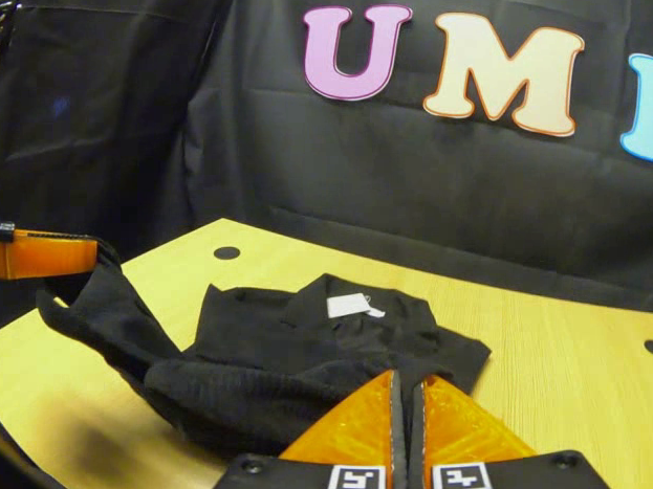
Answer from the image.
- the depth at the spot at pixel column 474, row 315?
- Looks like 48.7cm.
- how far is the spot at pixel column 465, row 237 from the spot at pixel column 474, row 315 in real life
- ~35.0cm
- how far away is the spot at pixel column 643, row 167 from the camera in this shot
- The camera is 53.2cm from the spot at pixel column 643, row 167.
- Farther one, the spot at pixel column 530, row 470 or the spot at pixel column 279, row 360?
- That's the spot at pixel column 279, row 360.
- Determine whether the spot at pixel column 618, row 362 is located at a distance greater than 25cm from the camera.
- yes
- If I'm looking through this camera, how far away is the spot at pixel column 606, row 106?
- Approximately 53.6cm.
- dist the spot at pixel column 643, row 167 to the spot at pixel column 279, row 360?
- I get 87.2cm.
